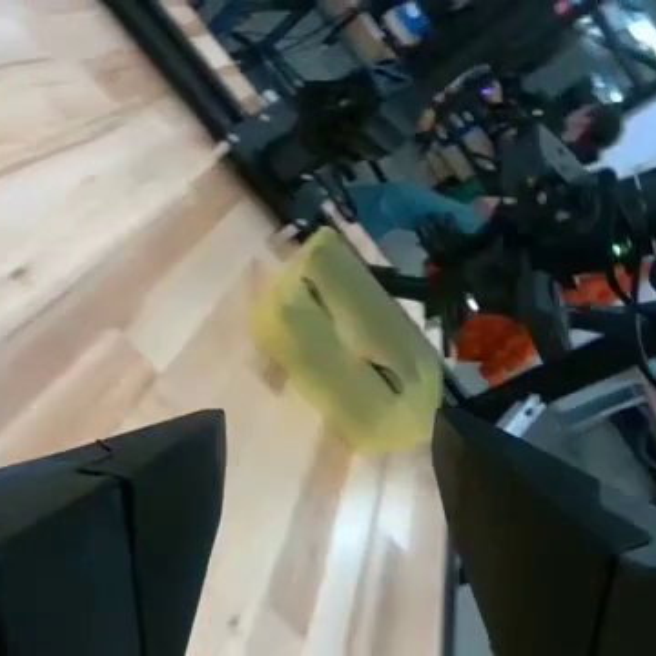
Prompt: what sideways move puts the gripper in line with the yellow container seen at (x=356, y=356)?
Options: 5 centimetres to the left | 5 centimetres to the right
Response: 5 centimetres to the right

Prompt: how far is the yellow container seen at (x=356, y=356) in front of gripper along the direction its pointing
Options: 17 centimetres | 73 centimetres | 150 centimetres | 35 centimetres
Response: 35 centimetres

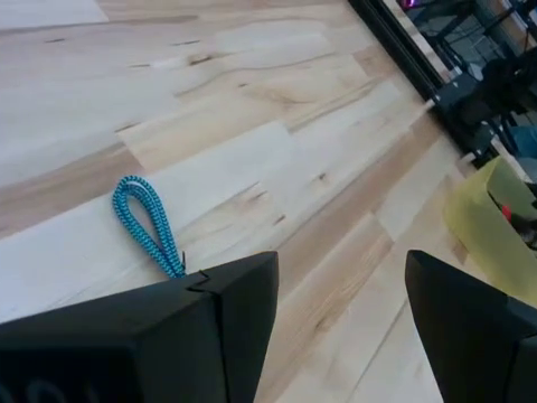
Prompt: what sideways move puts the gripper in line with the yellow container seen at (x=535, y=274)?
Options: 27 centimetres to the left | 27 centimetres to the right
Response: 27 centimetres to the right

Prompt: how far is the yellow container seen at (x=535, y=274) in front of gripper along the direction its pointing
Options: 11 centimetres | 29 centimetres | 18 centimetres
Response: 29 centimetres

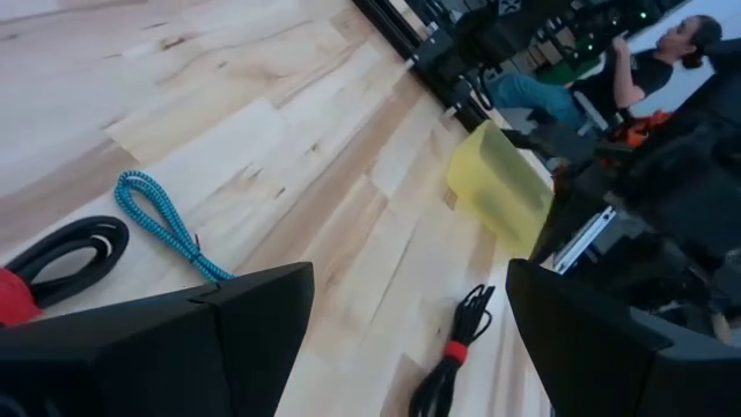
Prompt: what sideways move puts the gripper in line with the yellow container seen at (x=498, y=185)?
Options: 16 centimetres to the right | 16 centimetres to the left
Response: 16 centimetres to the right

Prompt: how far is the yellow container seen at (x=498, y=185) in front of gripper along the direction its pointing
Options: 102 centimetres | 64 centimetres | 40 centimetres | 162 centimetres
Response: 40 centimetres

